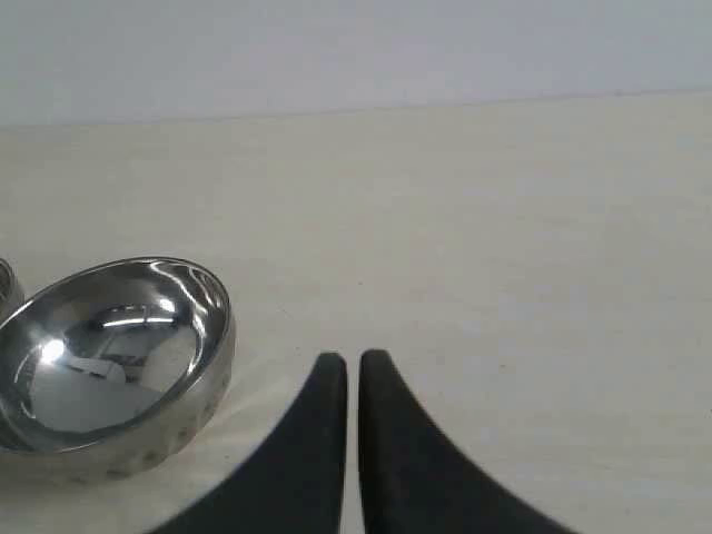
Prompt: Measure the sideways offset of the end steel bowl at (110, 362) from the jaws. Answer in centimetres.
Response: Left: 15.1 centimetres

Prompt: How far from the camera would you say the end steel bowl at (110, 362) is in centimetres?
Response: 34.9 centimetres

